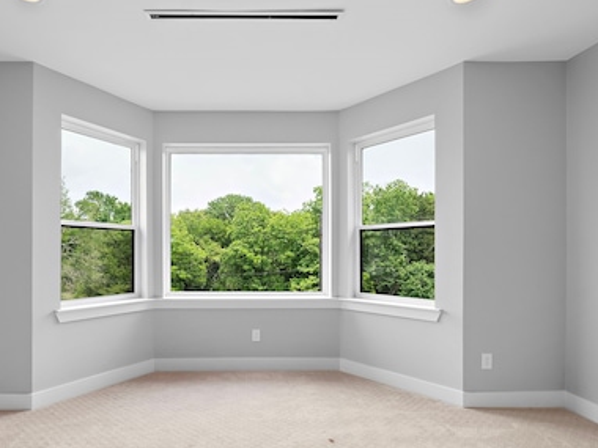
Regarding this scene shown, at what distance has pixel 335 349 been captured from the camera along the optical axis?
4352mm

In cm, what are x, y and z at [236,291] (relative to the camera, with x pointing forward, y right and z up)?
(442, -62, -67)

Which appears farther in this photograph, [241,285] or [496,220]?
[241,285]

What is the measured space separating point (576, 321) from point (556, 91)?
5.48 ft

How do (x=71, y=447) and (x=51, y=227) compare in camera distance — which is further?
(x=51, y=227)

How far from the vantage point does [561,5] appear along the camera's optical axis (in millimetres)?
2792

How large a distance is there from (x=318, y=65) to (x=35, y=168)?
86.3 inches

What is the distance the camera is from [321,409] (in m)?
3.27

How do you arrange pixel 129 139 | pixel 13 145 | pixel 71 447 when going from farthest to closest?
pixel 129 139
pixel 13 145
pixel 71 447

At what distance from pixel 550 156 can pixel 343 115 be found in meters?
1.72

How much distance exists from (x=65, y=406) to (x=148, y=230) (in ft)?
5.49

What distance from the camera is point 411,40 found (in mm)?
3094

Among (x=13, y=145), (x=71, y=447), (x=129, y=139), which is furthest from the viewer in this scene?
(x=129, y=139)

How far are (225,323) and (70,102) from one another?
7.60 ft

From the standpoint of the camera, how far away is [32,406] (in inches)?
120

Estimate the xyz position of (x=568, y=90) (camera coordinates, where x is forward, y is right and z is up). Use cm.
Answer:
(361, 193, 96)

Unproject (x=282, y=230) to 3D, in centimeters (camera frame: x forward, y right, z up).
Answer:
(449, -18, -7)

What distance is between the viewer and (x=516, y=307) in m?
3.52

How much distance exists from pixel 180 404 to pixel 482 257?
2471 mm

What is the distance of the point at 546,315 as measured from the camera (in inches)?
140

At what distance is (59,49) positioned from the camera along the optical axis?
9.77ft

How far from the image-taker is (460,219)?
3541 millimetres

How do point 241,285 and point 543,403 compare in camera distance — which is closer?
point 543,403
